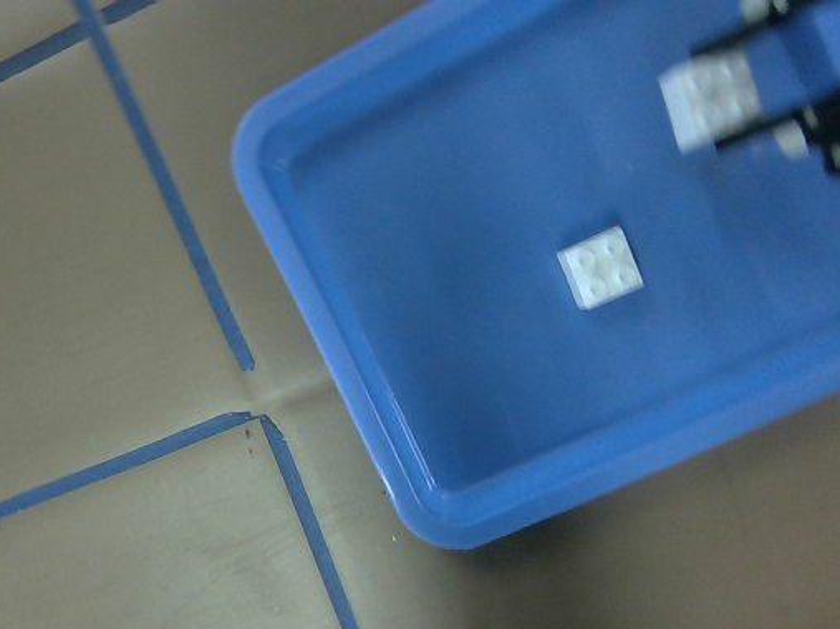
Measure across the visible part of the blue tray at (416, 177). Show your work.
True size ≈ 25.5 cm
Edge pixels: (322, 349), (727, 151)
Size in the image = √((727 - 322)² + (349 - 151)²) = 451 px
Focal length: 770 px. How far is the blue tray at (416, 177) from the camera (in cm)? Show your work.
Depth = focal length × true size / size in the image = 770 × 25.5 / 451 = 43.5 cm
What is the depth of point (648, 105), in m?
0.43
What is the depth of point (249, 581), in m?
0.47
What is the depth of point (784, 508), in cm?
43.9
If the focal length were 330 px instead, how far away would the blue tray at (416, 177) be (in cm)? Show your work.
Depth = focal length × true size / size in the image = 330 × 25.5 / 451 = 18.7 cm
